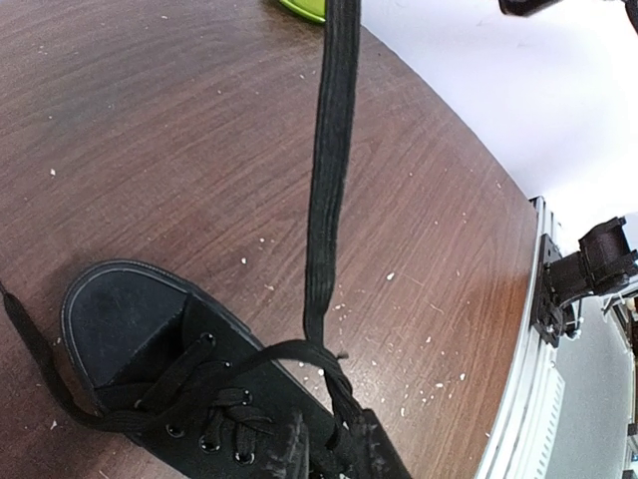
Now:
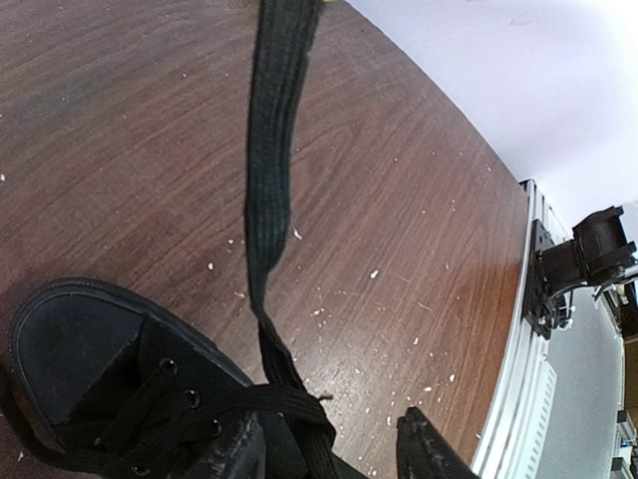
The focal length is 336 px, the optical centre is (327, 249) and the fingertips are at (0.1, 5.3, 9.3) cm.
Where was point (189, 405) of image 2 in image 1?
[225, 375]
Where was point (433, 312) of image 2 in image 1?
[444, 314]
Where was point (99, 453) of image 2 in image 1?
[139, 413]
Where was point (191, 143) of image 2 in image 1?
[227, 152]
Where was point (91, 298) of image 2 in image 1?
[142, 276]
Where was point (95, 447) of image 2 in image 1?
[135, 408]
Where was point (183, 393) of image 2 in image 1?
[220, 364]
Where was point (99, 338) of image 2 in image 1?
[148, 310]
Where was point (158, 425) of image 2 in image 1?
[196, 389]
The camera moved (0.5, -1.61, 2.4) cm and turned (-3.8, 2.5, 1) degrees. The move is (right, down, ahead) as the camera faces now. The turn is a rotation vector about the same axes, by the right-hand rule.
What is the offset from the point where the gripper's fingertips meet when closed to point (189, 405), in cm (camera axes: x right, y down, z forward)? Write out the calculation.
Same point in image 1: (225, 375)
Lens distortion: too large to triangulate
Depth ≈ 12.5 cm
Right of the camera ≈ -5.9 cm
Down from the camera ≈ 6.7 cm
From the fingertips = (right, down, depth) - fingertips = (-5.9, 6.7, 12.5) - (0.1, 5.3, 9.3) = (-6.0, 1.4, 3.2) cm
Between the fingers? no
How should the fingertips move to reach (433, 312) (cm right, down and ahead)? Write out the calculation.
Same point in image 1: (444, 314)
Lens distortion: small
With the camera's turn undone = (444, 314) rotated by (3.8, -2.5, -1) degrees = (428, 289)
Parallax in y = 289 - 312 = -23 px
Pixels from centre = 289 - 249 = 40 px
Depth = (focal length · move down - pixels from centre · move ahead) / parallax = (336 · (-1.61) - 40 · 2.4) / (-23) = (-540.96 - 96) / (-23) = -636.96 / (-23) = 27.7 cm
Right of the camera ≈ 9.1 cm
Down from the camera ≈ 5.4 cm
From the fingertips = (right, down, depth) - fingertips = (9.1, 5.4, 27.7) - (0.1, 5.3, 9.3) = (9.0, 0.1, 18.4) cm
Between the fingers? no
